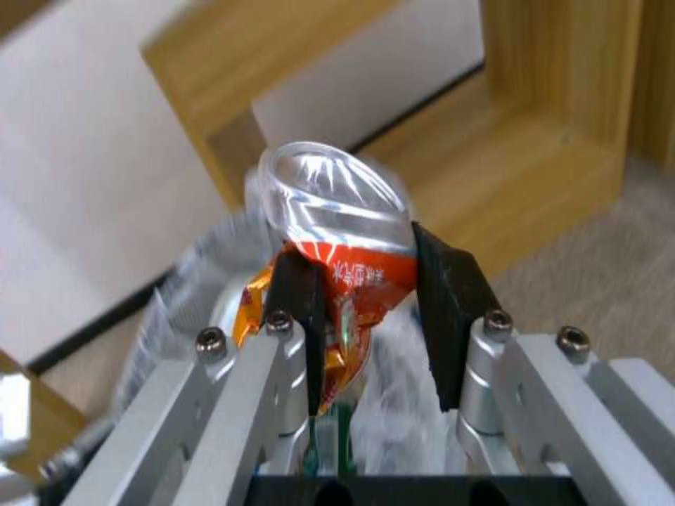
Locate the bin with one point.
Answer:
(190,287)

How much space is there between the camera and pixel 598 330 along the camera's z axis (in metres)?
0.46

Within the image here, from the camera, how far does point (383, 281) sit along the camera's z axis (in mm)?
118

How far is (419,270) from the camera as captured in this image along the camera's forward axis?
122mm

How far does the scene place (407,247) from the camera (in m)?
0.12

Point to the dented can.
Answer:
[338, 239]

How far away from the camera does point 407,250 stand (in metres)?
0.12
